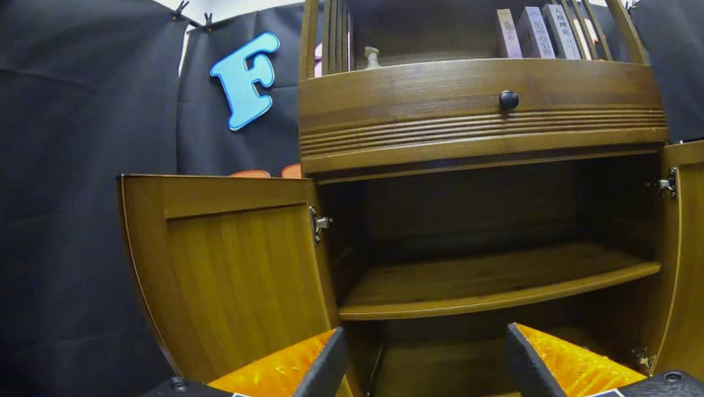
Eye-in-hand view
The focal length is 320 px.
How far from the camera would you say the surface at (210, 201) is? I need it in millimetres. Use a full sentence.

From the viewpoint of this photo, the surface at (210, 201) is 234 mm away.

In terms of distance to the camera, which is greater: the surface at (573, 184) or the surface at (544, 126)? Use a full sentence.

Of the surface at (573, 184) and the surface at (544, 126), the one farther from the camera is the surface at (573, 184).

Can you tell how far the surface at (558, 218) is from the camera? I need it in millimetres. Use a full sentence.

The depth of the surface at (558, 218) is 638 mm.

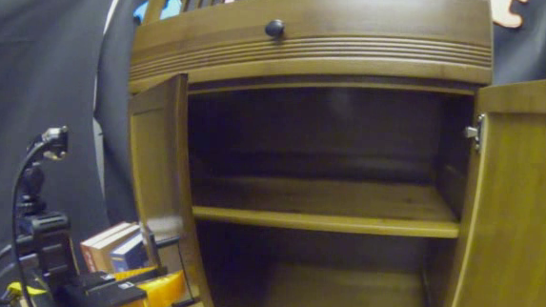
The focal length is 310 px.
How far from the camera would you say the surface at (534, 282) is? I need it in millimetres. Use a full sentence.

From the viewpoint of this photo, the surface at (534, 282) is 162 mm away.

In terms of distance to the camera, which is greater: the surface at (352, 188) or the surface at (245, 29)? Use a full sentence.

Of the surface at (352, 188) and the surface at (245, 29), the one farther from the camera is the surface at (352, 188).

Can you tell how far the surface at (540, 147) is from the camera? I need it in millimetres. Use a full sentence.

The depth of the surface at (540, 147) is 186 mm.

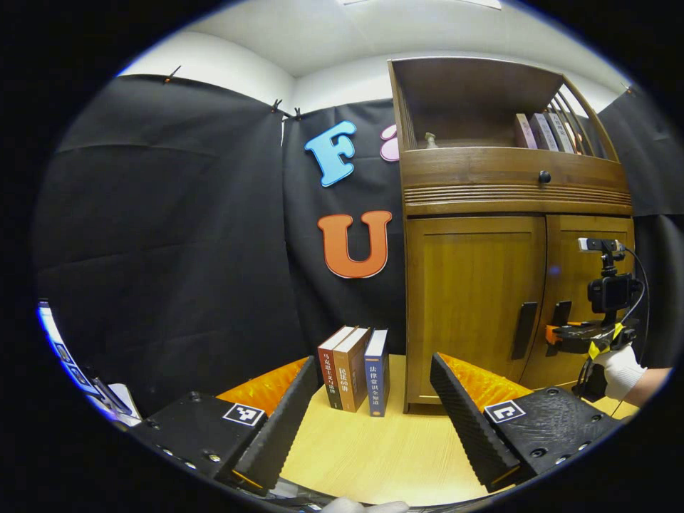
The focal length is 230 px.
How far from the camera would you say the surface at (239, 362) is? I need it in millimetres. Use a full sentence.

From the viewpoint of this photo, the surface at (239, 362) is 727 mm away.

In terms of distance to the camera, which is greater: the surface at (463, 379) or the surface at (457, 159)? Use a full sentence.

Of the surface at (463, 379) and the surface at (457, 159), the one farther from the camera is the surface at (457, 159).

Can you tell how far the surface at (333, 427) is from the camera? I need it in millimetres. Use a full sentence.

The depth of the surface at (333, 427) is 468 mm.

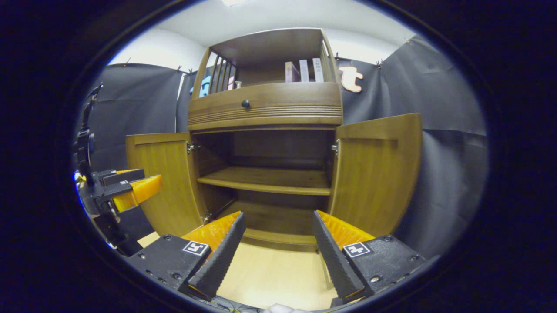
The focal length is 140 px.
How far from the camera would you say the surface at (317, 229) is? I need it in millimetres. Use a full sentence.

From the viewpoint of this photo, the surface at (317, 229) is 120 mm away.

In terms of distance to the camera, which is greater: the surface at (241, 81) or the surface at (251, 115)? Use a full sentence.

Of the surface at (241, 81) and the surface at (251, 115), the one farther from the camera is the surface at (241, 81).

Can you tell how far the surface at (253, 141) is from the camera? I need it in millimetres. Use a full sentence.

The depth of the surface at (253, 141) is 815 mm.

